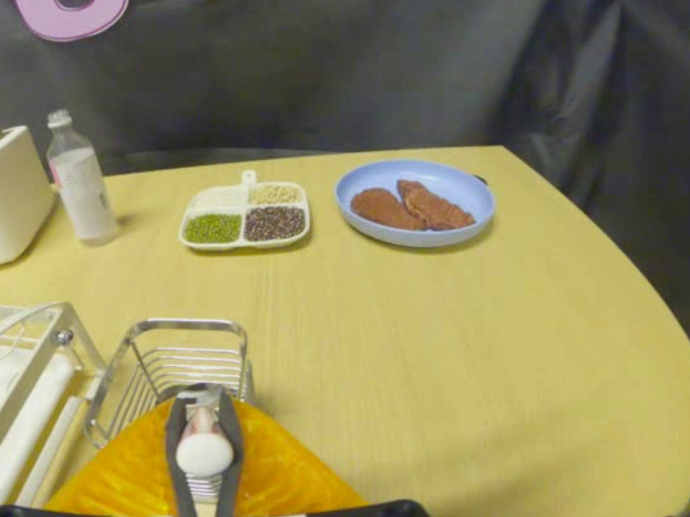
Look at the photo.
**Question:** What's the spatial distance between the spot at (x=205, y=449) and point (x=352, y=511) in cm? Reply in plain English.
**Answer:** My estimate is 4.5 centimeters.

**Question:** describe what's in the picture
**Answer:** A gripper with orange material around it is over a light wood table holding a wire basket, a divided white tray of grains or beans, a blue dish with two brown meat-like pieces, and a clear bottle, with a dark sheet behind.

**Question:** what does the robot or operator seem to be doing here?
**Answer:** It looks like the gripper is handling a white-ended object at the wire basket, though the exact goal isn't clear.

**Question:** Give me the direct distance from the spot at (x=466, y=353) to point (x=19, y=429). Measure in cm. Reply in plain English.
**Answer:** approx 36.4 centimeters

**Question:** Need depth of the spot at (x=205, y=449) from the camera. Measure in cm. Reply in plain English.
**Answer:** 9.7 centimeters from the camera.

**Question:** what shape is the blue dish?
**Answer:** round and shallow

